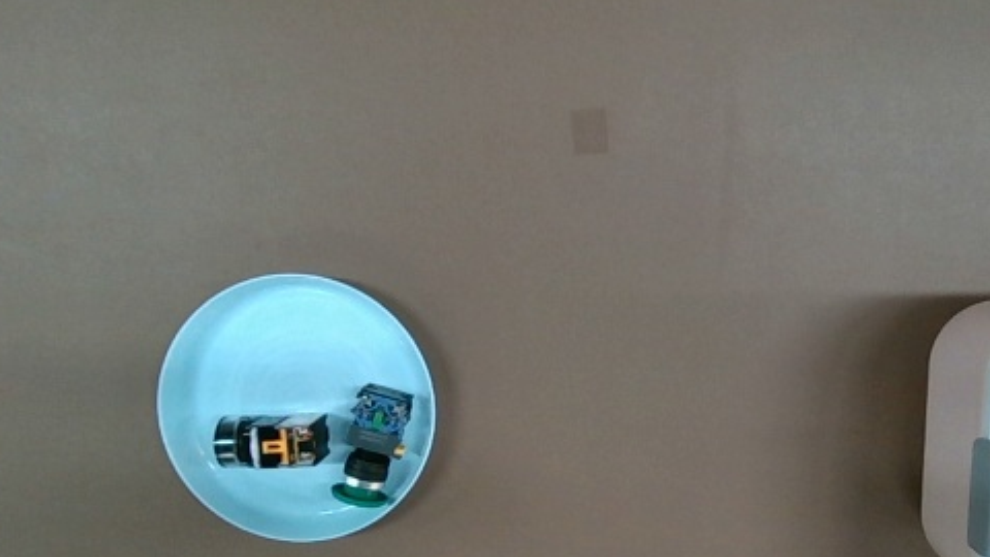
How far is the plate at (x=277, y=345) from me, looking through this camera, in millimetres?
It's 547 mm away.
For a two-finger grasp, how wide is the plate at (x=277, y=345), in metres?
0.184 m, roughly.
